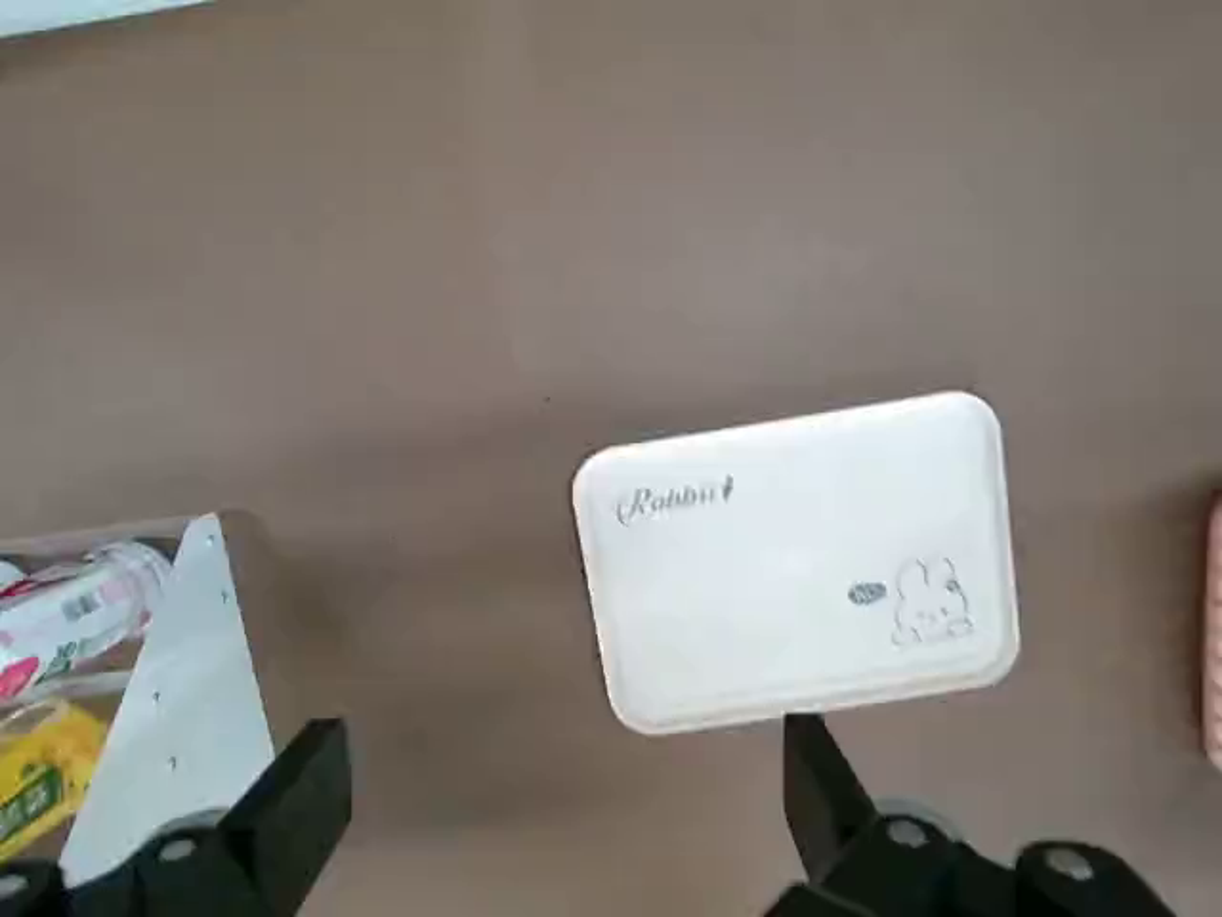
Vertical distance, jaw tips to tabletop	0.387m
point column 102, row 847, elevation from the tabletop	0.176m
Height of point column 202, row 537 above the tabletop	0.025m
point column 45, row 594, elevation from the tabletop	0.111m
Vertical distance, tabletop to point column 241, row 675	0.015m
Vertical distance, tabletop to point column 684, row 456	0.000m
